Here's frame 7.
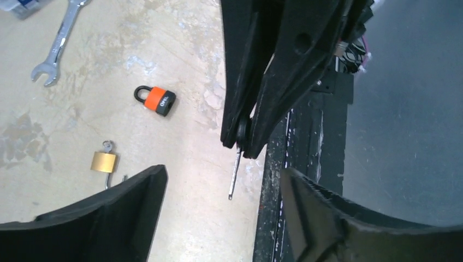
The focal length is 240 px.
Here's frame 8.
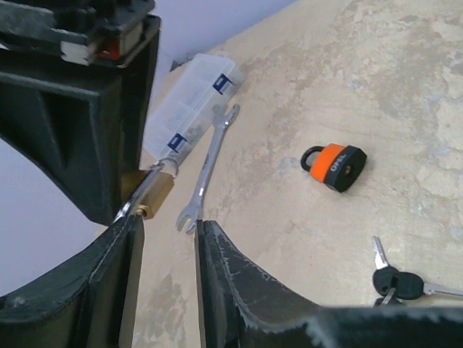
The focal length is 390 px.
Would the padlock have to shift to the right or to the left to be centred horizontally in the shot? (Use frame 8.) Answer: left
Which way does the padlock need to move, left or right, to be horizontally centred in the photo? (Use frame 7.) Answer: right
